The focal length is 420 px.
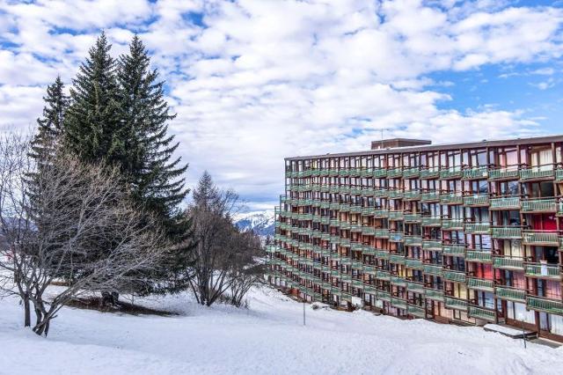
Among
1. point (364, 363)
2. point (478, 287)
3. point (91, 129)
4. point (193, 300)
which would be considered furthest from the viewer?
point (193, 300)

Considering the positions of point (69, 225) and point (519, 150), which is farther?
point (519, 150)

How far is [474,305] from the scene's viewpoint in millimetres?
37719

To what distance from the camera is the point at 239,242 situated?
145 feet

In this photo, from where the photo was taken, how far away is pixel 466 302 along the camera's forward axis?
126ft

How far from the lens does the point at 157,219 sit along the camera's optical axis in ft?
104

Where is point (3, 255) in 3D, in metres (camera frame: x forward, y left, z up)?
(19.17, 12.74, -3.12)

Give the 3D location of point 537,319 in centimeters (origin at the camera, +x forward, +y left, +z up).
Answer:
(3250, -1982, -1027)

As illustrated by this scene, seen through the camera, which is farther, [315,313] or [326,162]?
[326,162]

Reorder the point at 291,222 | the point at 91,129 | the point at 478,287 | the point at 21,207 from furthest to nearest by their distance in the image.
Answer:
the point at 291,222 → the point at 478,287 → the point at 91,129 → the point at 21,207

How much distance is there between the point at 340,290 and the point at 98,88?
4031 cm

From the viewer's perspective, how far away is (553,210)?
101ft

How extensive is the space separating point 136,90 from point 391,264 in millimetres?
33164

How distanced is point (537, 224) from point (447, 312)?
13726mm

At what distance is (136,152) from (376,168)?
29438 mm

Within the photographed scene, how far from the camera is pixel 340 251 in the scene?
58000 mm

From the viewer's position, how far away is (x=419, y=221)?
44188 millimetres

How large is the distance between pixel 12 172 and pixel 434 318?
1562 inches

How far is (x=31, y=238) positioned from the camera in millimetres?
18594

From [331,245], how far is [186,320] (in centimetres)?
3159

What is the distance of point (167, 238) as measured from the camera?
33062mm

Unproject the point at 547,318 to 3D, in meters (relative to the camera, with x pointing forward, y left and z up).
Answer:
(31.97, -20.30, -9.97)

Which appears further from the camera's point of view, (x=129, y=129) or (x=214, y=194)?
(x=214, y=194)
